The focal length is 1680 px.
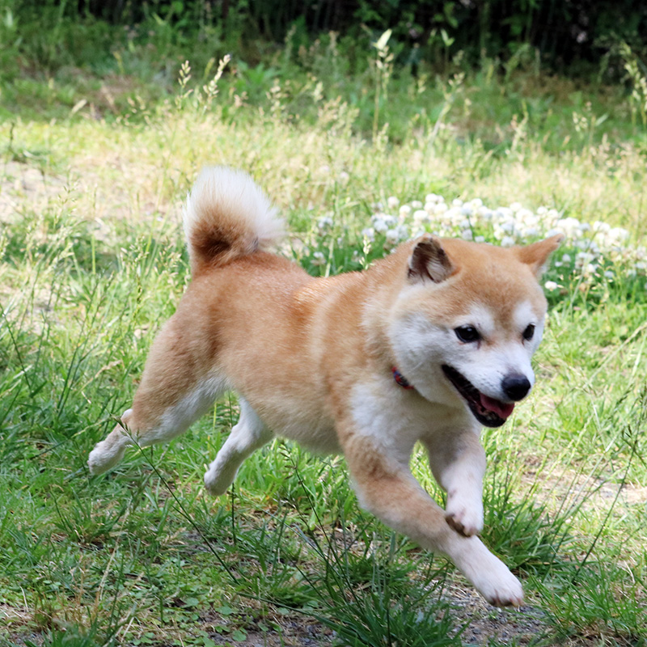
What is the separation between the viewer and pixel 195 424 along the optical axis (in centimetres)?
715

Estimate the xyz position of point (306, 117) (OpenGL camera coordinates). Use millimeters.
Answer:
(-148, 1755, -14336)

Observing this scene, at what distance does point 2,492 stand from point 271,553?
0.91m

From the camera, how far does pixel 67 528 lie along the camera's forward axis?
5.43m

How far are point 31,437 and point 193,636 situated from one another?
197 cm

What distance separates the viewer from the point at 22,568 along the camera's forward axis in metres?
4.91

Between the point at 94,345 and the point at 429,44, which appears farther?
the point at 429,44

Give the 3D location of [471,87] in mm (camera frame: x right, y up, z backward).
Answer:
(1615, 2579, -18391)

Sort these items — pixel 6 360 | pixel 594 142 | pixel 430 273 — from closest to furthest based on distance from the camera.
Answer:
pixel 430 273 < pixel 6 360 < pixel 594 142

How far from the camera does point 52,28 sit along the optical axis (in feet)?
58.2

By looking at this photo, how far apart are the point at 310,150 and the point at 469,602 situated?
707 cm

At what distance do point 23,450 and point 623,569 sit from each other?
227cm

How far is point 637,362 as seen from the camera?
757cm

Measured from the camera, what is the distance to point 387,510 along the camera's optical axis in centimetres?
447

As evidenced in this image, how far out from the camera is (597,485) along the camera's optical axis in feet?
23.5

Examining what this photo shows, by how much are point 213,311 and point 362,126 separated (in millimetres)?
10073

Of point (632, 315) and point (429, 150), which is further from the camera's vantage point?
point (429, 150)

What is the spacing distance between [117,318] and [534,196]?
5.17 metres

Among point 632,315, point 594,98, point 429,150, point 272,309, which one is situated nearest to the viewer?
point 272,309

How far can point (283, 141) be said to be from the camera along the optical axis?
12.1 meters

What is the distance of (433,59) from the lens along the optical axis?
20859mm

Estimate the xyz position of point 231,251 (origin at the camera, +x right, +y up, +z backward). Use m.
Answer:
(-0.34, 0.26, -6.18)

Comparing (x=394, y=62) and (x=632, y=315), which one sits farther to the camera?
(x=394, y=62)
